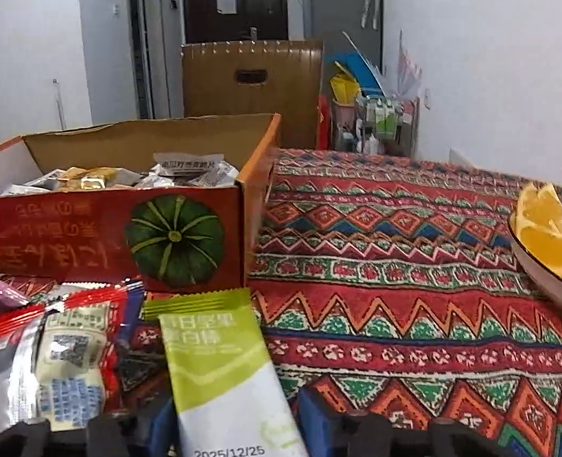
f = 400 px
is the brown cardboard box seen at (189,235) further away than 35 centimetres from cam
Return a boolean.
false
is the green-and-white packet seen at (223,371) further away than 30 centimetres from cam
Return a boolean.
false
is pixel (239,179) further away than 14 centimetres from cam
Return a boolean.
true
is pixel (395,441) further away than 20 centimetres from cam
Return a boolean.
false
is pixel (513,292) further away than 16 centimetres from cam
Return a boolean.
true
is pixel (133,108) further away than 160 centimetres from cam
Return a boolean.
true
